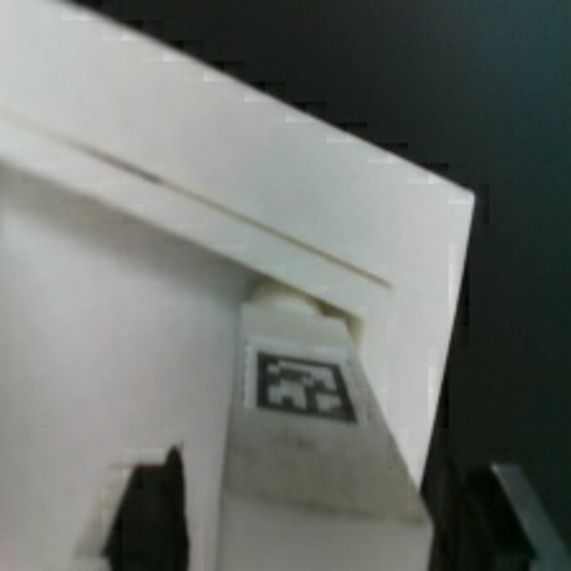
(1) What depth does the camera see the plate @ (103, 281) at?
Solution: 14.2 cm
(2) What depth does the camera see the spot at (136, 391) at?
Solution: 14.8 cm
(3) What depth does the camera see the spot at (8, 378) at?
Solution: 14.3 cm
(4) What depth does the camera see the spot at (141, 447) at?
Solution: 15.0 cm
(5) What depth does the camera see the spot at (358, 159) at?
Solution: 11.8 cm
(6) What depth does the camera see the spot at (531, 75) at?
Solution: 14.8 cm
